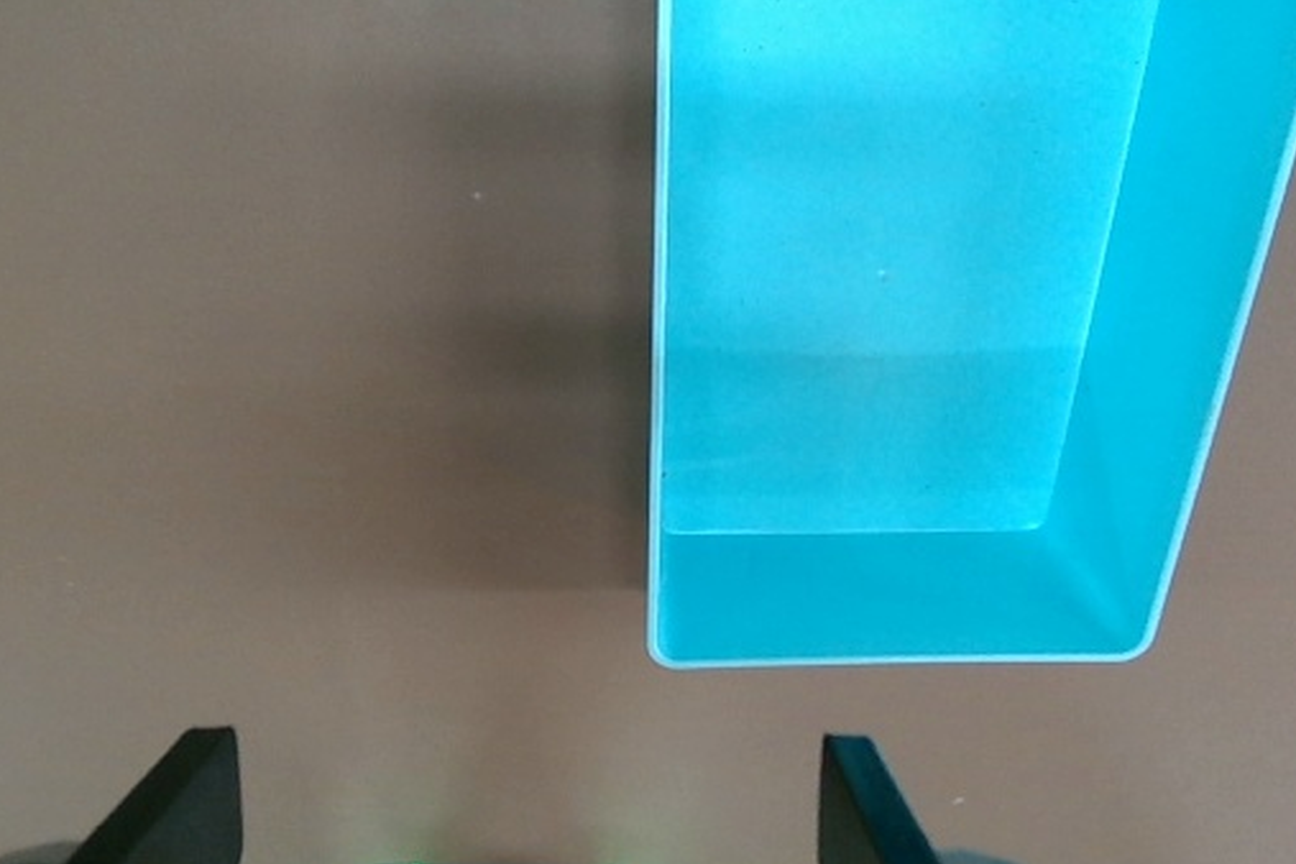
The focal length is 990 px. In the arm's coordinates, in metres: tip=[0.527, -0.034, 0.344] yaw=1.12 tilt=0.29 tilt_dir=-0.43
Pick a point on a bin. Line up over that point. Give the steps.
Bin: pixel (1212, 295)
Going straight down, the gripper lands at: (567, 240)
Gap right in the image ≈ 0.269 m
Gap up in the image ≈ -0.005 m
Image right, in the arm's axes = (cos(yaw), sin(yaw)) = (cos(1.12), sin(1.12)) = (0.436, 0.900)
Image up, in the arm's axes = (-sin(yaw), cos(yaw)) = (-0.900, 0.436)
Move = gap right × image right + gap up × image up = 0.269 × (0.436, 0.900) + (-0.005) × (-0.900, 0.436) = (0.122, 0.240) m
Target = tip + move = (0.527, -0.034) + (0.122, 0.240) = (0.649, 0.206) m
Length of the move = √(0.122² + 0.240²) = 0.269 m
Lined up before the move (within 0.02 m)? 0.269 ≥ 0.02, so no
